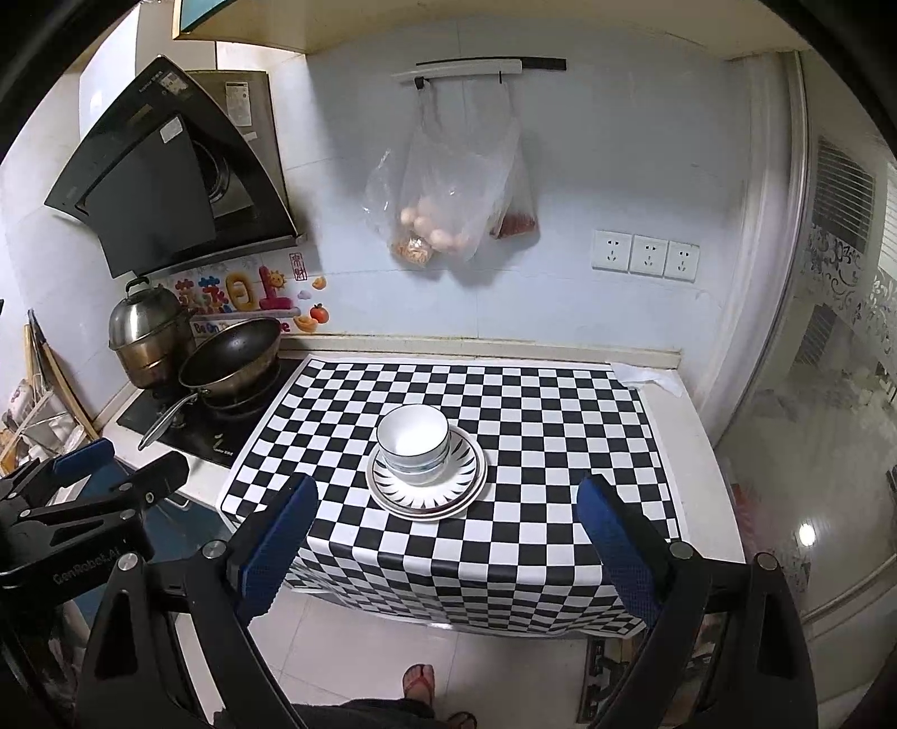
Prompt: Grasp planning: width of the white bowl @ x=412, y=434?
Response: 10.4 cm

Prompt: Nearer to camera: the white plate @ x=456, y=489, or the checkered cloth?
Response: the checkered cloth

